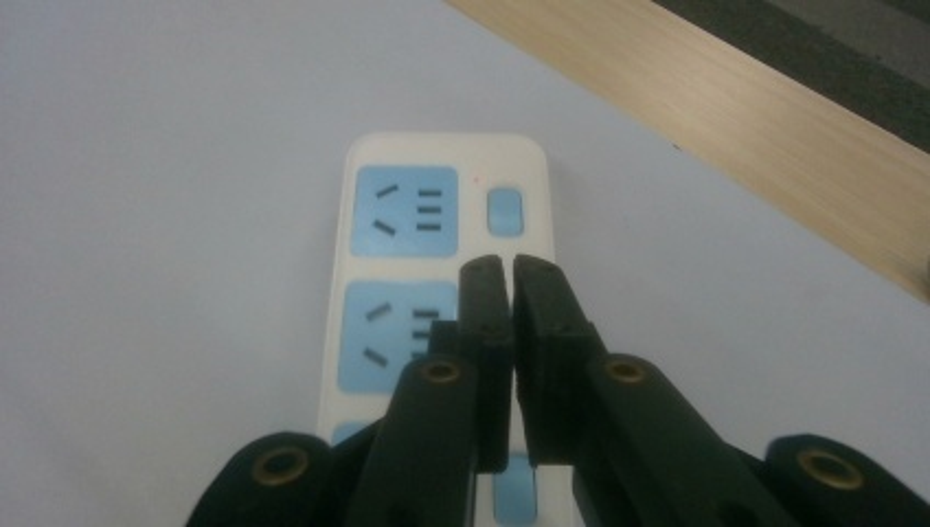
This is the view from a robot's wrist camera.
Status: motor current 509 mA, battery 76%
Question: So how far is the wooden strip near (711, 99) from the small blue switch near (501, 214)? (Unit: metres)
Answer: 0.165

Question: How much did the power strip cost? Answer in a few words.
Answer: Can't tell from the photo

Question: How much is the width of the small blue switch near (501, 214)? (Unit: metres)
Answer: 0.012

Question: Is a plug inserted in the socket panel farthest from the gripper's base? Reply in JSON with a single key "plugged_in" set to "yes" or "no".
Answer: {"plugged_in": "no"}

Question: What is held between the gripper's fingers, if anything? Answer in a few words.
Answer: Nothing

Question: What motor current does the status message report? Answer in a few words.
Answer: 509 mA

